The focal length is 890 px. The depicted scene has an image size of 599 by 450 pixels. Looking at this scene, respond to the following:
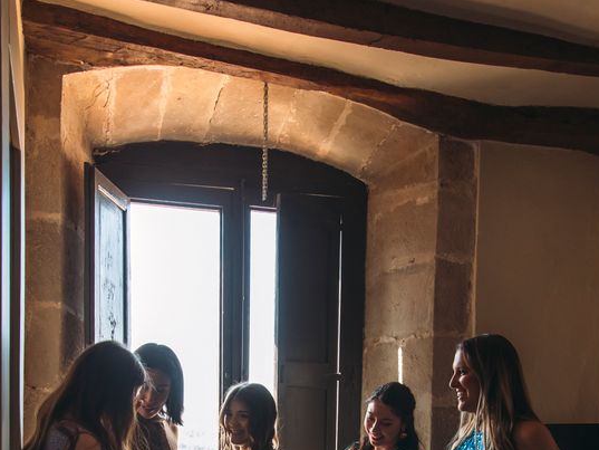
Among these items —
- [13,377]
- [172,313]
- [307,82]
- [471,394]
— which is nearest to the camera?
[13,377]

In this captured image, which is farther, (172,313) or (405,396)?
(172,313)

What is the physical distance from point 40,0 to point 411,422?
5.50 ft

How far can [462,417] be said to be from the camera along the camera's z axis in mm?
2579

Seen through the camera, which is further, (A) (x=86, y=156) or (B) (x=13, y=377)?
(A) (x=86, y=156)

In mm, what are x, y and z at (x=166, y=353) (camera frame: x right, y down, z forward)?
(-387, 374, 2619)

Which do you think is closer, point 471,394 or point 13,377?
point 13,377

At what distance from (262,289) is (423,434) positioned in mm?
962

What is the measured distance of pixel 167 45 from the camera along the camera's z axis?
9.26ft

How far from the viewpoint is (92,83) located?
2.99m

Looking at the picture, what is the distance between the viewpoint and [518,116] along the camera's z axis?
3328mm

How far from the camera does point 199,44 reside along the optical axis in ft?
9.45

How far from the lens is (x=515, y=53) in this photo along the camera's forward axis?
8.92 ft

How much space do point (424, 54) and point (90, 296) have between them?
4.45 feet

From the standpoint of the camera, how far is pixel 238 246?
3.85 metres

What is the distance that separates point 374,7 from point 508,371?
109 centimetres

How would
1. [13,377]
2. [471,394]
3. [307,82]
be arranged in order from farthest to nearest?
[307,82], [471,394], [13,377]

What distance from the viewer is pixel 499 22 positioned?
107 inches

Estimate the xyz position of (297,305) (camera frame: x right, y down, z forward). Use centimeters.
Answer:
(-1, 34, 383)

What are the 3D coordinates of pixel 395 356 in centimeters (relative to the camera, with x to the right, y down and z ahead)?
(39, 53, 360)

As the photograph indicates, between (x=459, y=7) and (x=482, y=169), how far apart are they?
945mm

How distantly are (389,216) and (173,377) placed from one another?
1414 millimetres

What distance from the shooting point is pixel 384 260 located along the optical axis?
374cm
